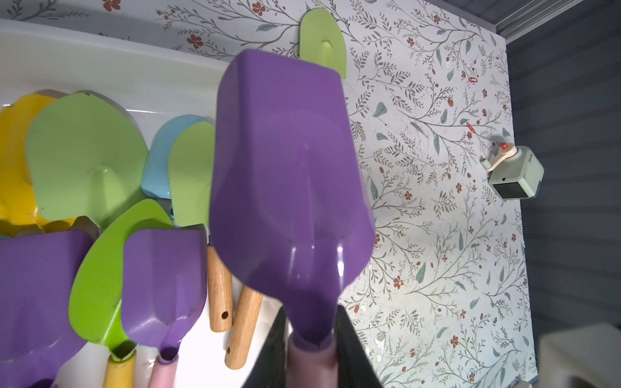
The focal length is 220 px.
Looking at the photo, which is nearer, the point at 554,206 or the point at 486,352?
the point at 486,352

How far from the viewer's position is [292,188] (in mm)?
72

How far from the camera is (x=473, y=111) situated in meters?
0.431

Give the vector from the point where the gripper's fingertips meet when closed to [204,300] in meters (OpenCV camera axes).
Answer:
(-0.099, 0.043, 0.108)

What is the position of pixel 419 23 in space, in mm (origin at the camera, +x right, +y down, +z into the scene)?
(190, -278, 380)

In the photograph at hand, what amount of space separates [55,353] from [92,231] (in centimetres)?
7.7

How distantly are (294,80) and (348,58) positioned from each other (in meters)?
0.282

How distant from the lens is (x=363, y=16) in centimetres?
33.2

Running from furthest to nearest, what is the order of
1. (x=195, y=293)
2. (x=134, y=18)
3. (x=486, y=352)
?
(x=486, y=352), (x=134, y=18), (x=195, y=293)

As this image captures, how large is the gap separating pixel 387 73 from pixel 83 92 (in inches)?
14.35

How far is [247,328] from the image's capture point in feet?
0.682

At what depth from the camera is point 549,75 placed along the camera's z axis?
0.464m

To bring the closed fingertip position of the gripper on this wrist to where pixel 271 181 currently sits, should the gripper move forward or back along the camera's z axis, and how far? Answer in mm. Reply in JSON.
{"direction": "back", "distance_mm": 25}

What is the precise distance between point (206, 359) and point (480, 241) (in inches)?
18.80

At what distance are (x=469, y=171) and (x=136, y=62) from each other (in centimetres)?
50.5

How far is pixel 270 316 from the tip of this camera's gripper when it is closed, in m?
0.172

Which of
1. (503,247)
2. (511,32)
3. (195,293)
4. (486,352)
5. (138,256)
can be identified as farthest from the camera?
(511,32)

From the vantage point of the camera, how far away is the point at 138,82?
0.184m

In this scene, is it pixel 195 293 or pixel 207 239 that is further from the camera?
pixel 207 239

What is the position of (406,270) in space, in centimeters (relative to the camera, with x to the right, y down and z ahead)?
(14.8, 11.0, 33.5)

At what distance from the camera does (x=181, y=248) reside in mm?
186

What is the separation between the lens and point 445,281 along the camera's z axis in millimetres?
369

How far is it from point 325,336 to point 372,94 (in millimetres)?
330

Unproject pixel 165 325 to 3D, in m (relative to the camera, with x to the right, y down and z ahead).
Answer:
(-0.112, 0.096, 0.169)

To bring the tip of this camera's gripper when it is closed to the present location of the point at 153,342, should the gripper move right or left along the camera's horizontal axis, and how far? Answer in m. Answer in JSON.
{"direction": "left", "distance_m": 0.119}

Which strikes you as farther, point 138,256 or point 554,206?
point 554,206

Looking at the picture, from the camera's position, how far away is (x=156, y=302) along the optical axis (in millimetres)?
166
